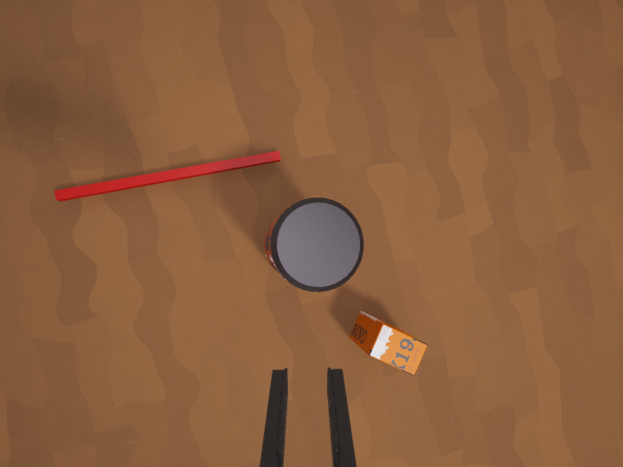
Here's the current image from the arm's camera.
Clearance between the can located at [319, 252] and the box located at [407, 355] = 61mm
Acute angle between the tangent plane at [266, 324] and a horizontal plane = 0°
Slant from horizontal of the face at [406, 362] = 0°
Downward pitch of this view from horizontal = 80°
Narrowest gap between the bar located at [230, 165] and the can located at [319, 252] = 51mm
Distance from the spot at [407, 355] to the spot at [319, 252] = 136mm
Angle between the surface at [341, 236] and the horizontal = 0°
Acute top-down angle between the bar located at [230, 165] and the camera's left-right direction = 12°
